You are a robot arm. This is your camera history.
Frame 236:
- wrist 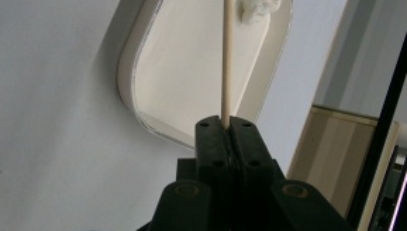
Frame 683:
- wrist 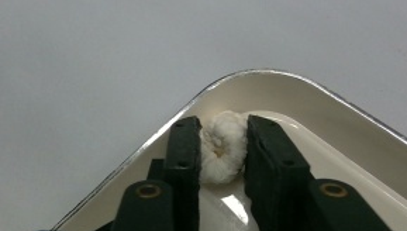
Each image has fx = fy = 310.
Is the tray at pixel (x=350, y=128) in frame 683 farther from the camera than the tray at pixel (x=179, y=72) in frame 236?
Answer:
no
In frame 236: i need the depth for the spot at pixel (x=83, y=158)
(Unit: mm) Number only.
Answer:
144
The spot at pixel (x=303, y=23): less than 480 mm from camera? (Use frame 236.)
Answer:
yes
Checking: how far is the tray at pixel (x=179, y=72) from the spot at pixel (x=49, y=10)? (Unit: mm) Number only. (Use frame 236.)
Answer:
85
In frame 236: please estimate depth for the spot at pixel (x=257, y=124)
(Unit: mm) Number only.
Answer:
312
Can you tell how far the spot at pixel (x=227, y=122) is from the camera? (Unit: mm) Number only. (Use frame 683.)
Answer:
93
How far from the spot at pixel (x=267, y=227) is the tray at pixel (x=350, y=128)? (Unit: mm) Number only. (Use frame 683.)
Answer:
50
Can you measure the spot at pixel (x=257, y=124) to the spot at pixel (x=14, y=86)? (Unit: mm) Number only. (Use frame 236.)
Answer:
237
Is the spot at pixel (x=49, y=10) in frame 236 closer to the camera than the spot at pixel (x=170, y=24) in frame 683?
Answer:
yes
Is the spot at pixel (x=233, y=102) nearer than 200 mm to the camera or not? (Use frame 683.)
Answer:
yes
